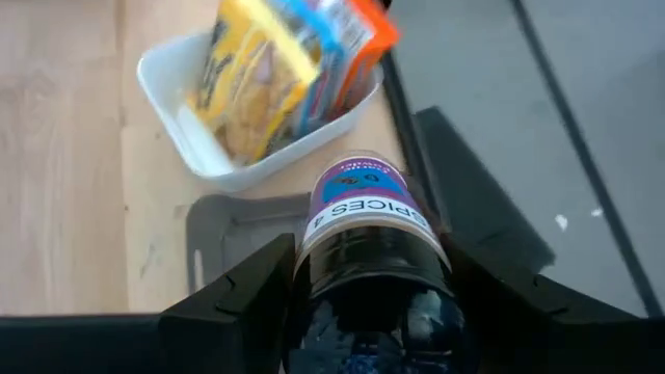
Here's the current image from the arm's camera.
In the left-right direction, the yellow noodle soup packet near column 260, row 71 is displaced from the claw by 0.076 m left.
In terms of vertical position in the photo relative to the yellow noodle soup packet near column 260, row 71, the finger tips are further down.
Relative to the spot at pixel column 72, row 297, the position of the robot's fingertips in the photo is higher.
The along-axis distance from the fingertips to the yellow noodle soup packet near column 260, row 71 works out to 0.208 m.
